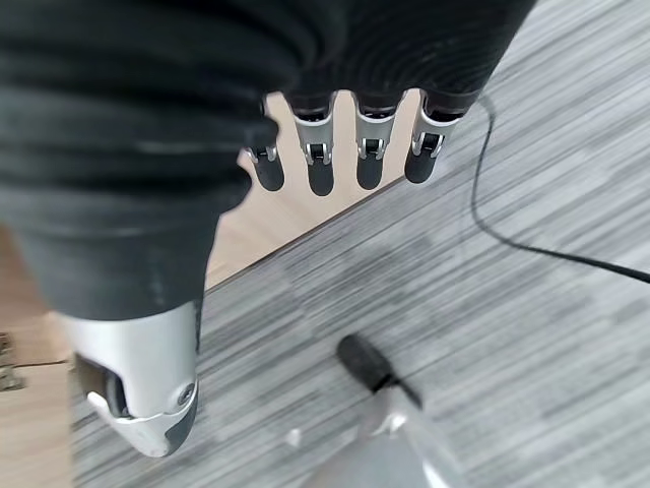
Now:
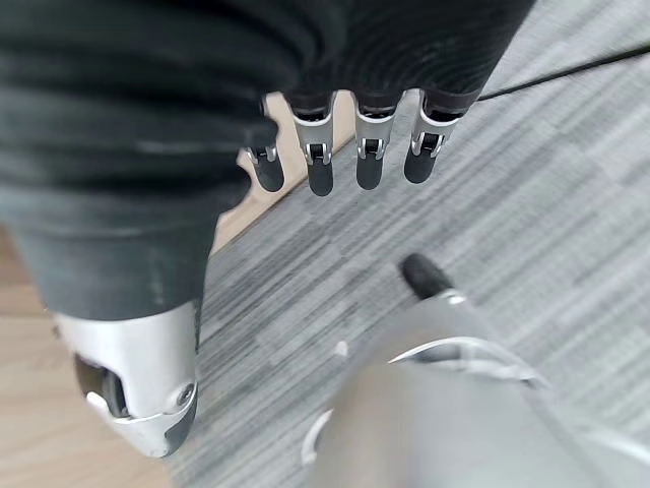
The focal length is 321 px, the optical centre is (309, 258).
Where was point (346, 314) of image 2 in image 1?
[305, 400]
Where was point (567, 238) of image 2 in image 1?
[546, 370]
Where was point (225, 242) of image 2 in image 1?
hidden
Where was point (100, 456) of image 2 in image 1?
out of view
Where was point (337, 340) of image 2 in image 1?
[291, 426]
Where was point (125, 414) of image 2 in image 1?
on the gripper
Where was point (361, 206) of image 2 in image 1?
[341, 286]
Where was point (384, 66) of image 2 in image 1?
on the gripper
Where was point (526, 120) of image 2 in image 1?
[528, 232]
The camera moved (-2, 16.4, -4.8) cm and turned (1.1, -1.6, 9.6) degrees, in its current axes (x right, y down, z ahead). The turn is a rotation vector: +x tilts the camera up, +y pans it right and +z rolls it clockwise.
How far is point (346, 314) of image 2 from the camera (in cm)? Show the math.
Same point in image 1: (305, 400)
Lens distortion: small
Corrected for the turn = (305, 400) rotated by (-1.1, 1.6, -9.6) degrees = (338, 405)
Parallax in y = 405 - 314 = 91 px
Pixels from centre = 405 - 258 = 147 px
Depth = (focal length * move down - pixels from centre * move ahead) / parallax = (321 * 16.4 - 147 * (-4.8)) / 91 = (5264.4 - (-705.6)) / 91 = 5970 / 91 = 65.6 cm
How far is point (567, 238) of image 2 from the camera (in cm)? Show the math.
Same point in image 1: (546, 370)
Lens distortion: small
Corrected for the turn = (546, 370) rotated by (-1.1, 1.6, -9.6) degrees = (578, 336)
Parallax in y = 336 - 238 = 98 px
Pixels from centre = 336 - 258 = 78 px
Depth = (focal length * move down - pixels from centre * move ahead) / parallax = (321 * 16.4 - 78 * (-4.8)) / 98 = (5264.4 - (-374.4)) / 98 = 5638.8 / 98 = 57.5 cm
